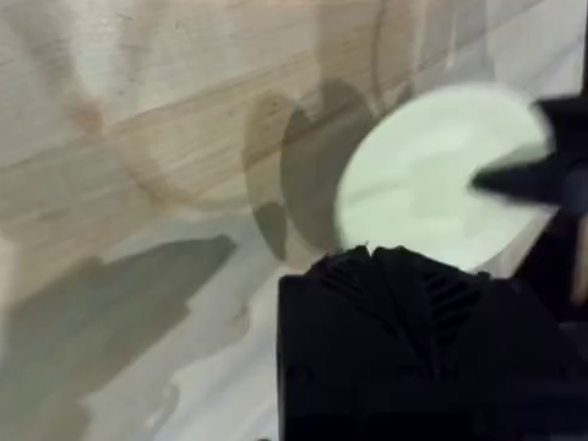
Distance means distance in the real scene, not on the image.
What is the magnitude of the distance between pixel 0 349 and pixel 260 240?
13.1cm

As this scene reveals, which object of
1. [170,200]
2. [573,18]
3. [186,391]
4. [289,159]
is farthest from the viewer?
[573,18]

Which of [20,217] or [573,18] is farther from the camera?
[573,18]

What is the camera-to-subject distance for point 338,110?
0.28 meters

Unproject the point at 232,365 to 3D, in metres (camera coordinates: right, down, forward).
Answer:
(-0.035, 0.081, 0.247)

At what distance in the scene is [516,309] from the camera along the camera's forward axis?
0.15 meters

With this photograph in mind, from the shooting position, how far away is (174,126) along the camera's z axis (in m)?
0.19

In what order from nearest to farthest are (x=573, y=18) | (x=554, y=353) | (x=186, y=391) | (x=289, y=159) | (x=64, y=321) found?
(x=554, y=353)
(x=64, y=321)
(x=186, y=391)
(x=289, y=159)
(x=573, y=18)

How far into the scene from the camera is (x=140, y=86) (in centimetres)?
17.8

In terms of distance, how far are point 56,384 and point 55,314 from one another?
0.099ft

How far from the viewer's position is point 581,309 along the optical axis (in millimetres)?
1933

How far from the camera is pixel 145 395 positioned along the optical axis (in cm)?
20.7

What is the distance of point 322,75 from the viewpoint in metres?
0.26

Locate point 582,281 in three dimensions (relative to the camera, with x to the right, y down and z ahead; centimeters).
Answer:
(115.7, 24.5, 186.1)

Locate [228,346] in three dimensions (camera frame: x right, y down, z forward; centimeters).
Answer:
(-3.6, 6.9, 24.2)

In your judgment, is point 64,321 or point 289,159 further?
point 289,159

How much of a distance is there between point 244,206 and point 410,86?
17.9cm

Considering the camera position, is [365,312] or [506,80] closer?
[365,312]

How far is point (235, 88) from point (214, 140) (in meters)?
0.03

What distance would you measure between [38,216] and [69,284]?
0.100ft

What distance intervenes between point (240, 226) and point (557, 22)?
1.805 ft

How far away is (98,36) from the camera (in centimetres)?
16.2

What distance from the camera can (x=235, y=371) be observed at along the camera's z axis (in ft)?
0.82
